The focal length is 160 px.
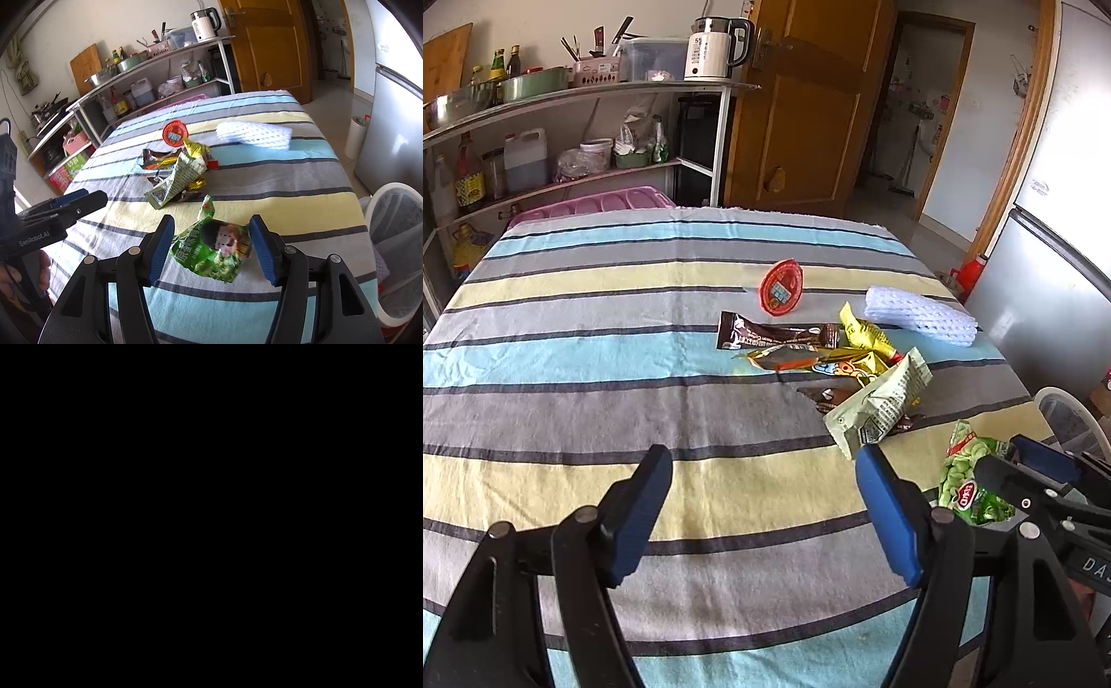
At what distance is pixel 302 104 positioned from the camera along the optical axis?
1.309 m

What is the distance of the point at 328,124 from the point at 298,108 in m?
1.101

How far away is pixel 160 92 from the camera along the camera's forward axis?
3.645ft

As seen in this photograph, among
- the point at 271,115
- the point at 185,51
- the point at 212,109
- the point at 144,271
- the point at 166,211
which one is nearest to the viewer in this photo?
the point at 144,271

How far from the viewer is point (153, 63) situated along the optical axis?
31.45 inches

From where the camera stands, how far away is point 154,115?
462 millimetres

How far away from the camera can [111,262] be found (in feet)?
0.223

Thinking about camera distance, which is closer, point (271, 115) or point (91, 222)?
point (91, 222)

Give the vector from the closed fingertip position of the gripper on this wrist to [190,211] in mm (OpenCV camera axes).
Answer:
(-23, 1, 48)

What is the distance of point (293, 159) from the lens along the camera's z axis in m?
0.191

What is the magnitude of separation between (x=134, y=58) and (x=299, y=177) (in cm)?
109.2

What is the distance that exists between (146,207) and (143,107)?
3.900 ft

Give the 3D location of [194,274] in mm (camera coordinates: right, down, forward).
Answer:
(-15, 85, 127)

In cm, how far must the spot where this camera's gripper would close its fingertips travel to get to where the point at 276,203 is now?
7.1

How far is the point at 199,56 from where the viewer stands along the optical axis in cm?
108.9

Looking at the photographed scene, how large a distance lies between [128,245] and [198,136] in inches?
8.49

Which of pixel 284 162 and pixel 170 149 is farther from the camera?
pixel 170 149

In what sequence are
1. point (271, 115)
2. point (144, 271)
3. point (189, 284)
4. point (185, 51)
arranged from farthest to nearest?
1. point (185, 51)
2. point (271, 115)
3. point (189, 284)
4. point (144, 271)

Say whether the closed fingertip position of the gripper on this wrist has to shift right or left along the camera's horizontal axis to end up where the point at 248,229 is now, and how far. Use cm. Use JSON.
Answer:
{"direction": "right", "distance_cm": 2.7}

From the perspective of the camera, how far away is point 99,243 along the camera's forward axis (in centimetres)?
17.2

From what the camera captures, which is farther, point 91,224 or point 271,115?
point 271,115

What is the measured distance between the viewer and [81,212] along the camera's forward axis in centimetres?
11.2

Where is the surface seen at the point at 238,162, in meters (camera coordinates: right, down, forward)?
(0.037, -0.021, 0.213)

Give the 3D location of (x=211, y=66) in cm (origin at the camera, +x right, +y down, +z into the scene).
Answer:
(0.6, -95.1, 115.8)

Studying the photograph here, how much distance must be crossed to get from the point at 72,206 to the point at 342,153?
3.908 ft

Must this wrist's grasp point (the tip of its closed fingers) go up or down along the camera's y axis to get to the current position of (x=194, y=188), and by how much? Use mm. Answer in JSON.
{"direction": "up", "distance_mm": 25}

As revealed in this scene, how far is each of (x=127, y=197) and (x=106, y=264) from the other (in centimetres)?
17.4
